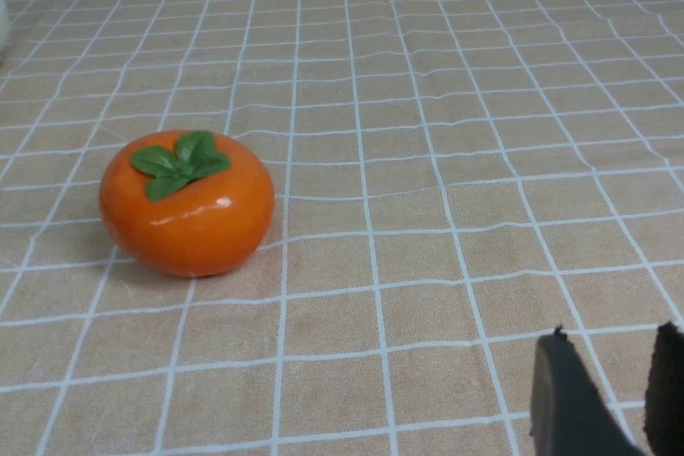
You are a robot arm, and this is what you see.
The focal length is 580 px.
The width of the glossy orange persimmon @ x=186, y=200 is 8.4 cm.
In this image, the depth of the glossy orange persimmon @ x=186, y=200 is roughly 27.7 cm.
